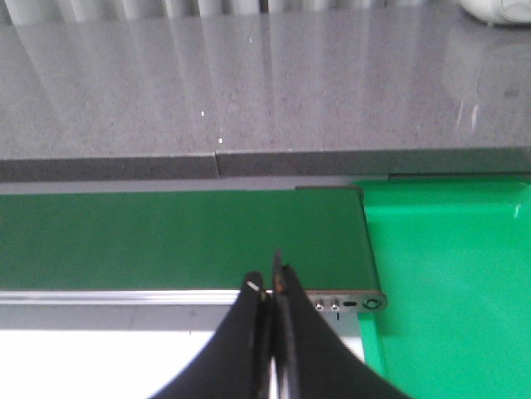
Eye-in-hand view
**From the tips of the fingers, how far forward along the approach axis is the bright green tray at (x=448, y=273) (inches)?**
12.0

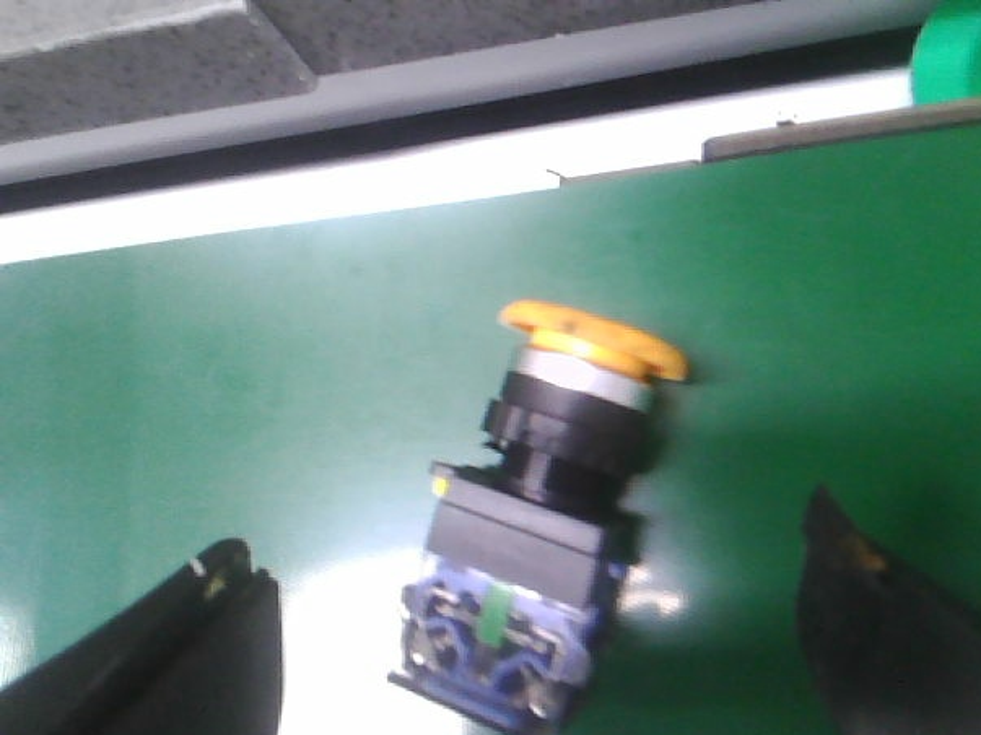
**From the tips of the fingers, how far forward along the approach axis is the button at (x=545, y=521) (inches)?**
0.9

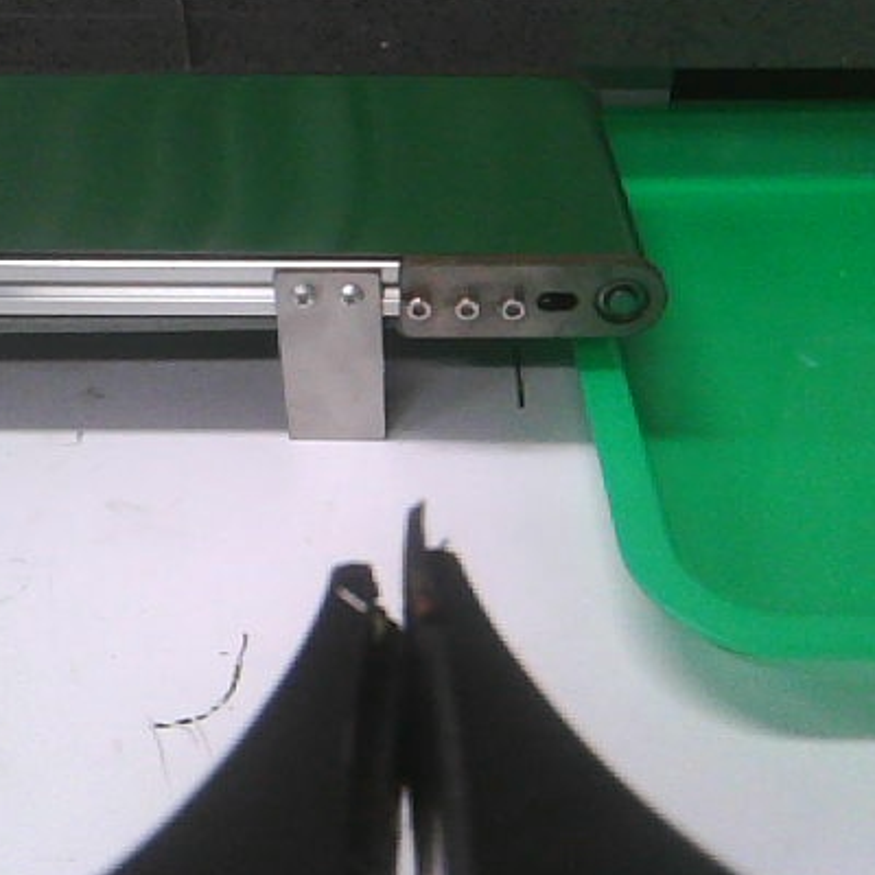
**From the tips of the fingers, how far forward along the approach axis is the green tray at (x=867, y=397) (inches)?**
9.9

